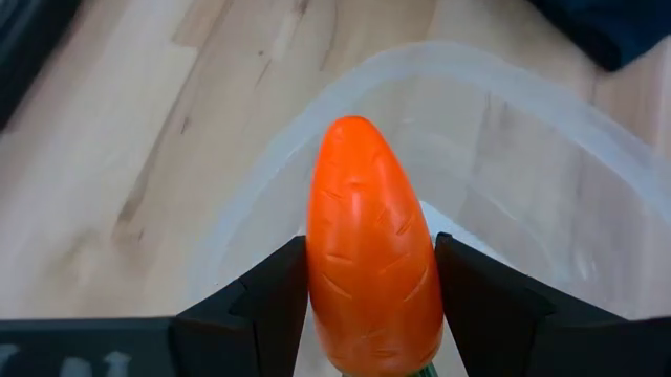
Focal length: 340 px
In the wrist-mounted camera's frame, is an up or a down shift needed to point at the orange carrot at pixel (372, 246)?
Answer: up
